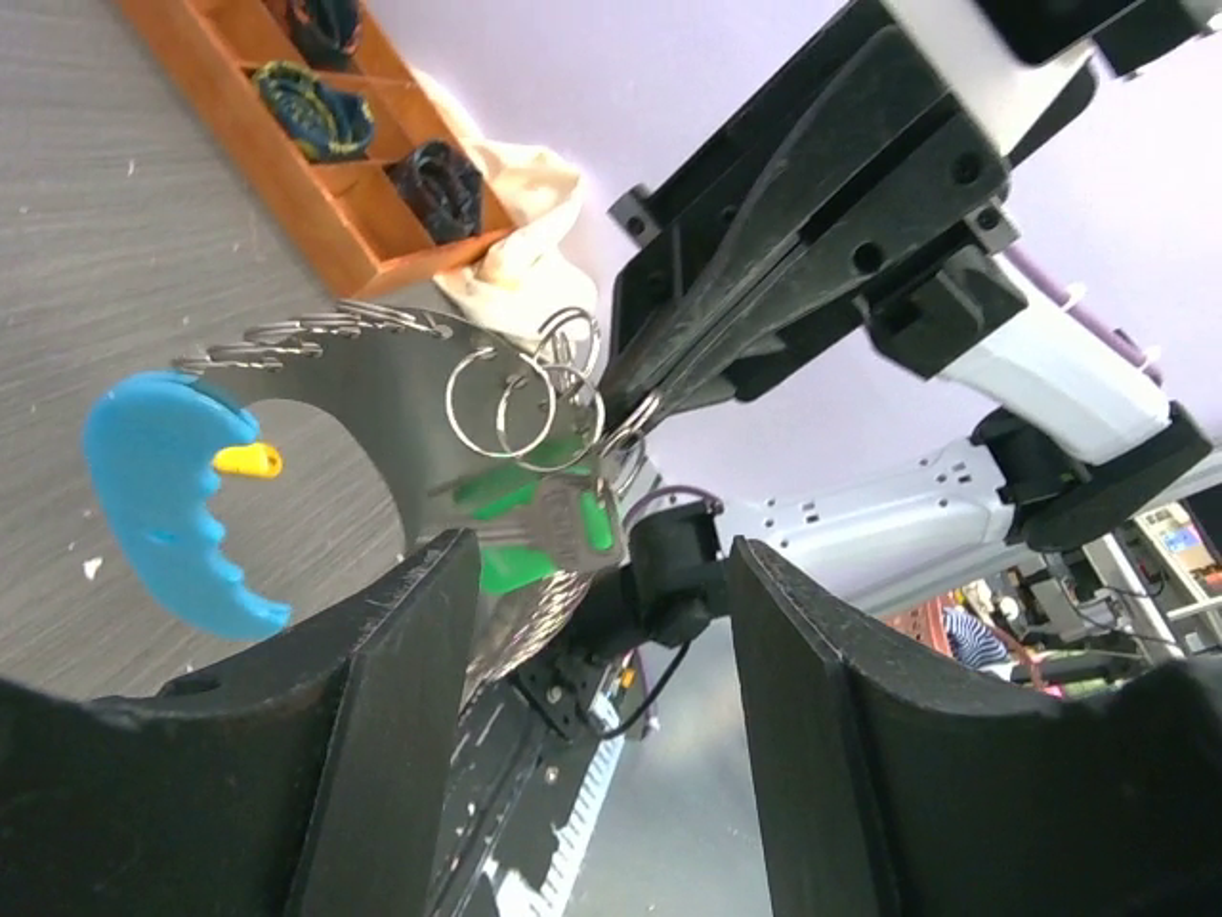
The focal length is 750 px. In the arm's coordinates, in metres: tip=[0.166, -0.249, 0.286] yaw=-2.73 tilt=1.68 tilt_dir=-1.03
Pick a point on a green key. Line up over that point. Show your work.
Green key: pixel (512, 558)
Where the gripper would land: (12, 885)
Error right in the picture ≈ 0.006 m
Error up in the picture ≈ 0.022 m
Picture right, in the arm's axes = (cos(yaw), sin(yaw)) = (cos(-2.73), sin(-2.73)) = (-0.916, -0.400)
Picture up, in the arm's axes = (-sin(yaw), cos(yaw)) = (0.400, -0.916)
Move = error right × picture right + error up × picture up = 0.006 × (-0.916, -0.400) + 0.022 × (0.400, -0.916) = (0.003, -0.023) m
Target = tip + move = (0.166, -0.249) + (0.003, -0.023) = (0.169, -0.272) m
Length of the move = √(0.003² + (-0.023)²) = 0.023 m
Already lined up (within 0.02 m)? 0.023 ≥ 0.02, so no
